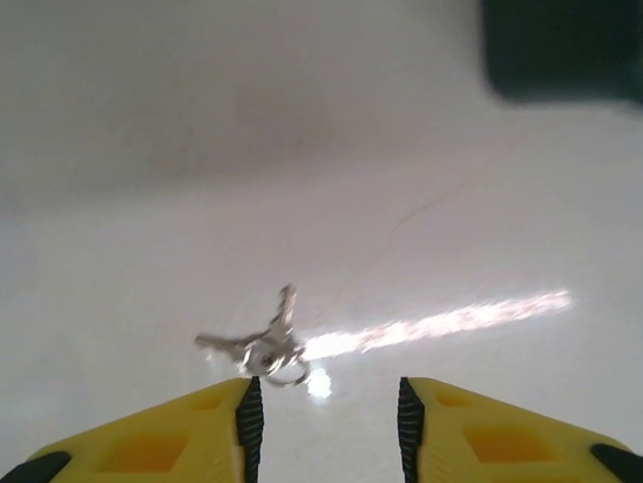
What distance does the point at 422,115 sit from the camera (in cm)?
15.0

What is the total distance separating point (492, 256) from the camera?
166 millimetres

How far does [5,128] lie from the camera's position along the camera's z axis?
0.141 m

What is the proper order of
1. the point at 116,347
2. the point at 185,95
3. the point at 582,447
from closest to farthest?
the point at 582,447, the point at 185,95, the point at 116,347

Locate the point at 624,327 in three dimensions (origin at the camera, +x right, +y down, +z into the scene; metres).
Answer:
(0.118, 0.033, 0.179)

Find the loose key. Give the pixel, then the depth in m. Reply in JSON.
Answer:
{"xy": [261, 341], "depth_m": 0.167}

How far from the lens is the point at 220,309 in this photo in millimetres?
163

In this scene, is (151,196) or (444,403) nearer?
(444,403)

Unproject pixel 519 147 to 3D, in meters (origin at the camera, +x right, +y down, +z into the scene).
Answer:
(0.068, -0.032, 0.156)

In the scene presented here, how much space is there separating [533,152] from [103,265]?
5.95 inches

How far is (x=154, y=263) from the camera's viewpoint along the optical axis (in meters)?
0.156

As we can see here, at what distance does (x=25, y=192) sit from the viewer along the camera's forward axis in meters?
0.146

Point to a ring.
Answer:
(283, 368)

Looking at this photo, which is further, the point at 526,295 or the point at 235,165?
the point at 526,295

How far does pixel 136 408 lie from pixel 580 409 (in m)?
0.174

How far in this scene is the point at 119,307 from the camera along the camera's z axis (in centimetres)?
15.9

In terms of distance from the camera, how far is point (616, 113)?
15.6cm

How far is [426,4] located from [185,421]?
0.440 feet

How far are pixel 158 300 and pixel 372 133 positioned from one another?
9.2cm
